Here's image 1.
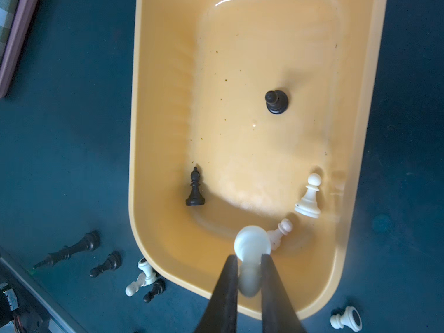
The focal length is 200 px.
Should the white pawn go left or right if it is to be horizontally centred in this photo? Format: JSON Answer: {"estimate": "left"}
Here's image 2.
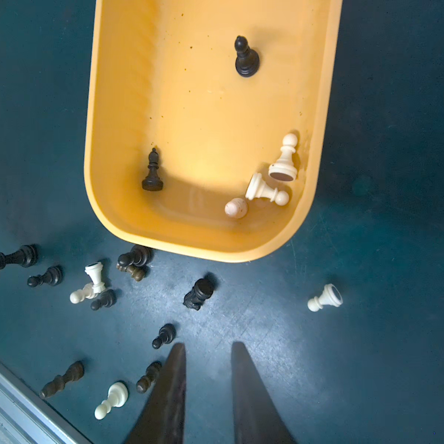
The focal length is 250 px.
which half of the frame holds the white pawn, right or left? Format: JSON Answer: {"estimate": "left"}
